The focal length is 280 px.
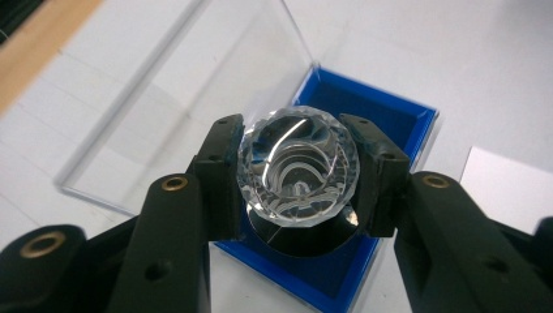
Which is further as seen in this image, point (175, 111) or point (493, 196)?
point (175, 111)

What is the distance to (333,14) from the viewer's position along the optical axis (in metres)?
0.22

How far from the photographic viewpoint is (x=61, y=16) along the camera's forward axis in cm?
29.7

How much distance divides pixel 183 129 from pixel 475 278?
0.20 meters

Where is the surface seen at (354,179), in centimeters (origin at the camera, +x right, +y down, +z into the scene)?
(2.6, 0.8, 9.4)

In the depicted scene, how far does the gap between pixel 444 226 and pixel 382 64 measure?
168 mm

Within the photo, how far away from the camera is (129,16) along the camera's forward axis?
0.26 m

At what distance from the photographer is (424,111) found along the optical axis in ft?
0.56

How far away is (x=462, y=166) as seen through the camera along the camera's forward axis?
0.563 feet

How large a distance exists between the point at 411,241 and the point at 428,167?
116 millimetres

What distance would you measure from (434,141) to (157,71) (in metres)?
0.21

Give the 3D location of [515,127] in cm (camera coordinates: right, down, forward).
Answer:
(15.0, -1.8, 17.5)

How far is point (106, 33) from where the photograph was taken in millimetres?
254

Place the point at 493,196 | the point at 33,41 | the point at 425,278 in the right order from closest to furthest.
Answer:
1. the point at 425,278
2. the point at 493,196
3. the point at 33,41

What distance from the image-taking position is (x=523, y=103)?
179mm

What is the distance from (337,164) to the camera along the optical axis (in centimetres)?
9.6

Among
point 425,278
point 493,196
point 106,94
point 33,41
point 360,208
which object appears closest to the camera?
point 425,278

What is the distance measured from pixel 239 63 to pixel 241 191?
155 millimetres

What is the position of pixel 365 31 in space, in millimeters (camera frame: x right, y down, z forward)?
(69, -95, 214)

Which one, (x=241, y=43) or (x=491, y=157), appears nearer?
(x=491, y=157)

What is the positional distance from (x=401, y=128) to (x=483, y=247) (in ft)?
0.41

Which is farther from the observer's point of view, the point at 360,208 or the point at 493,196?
the point at 493,196

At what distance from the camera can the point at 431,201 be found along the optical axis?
0.07m
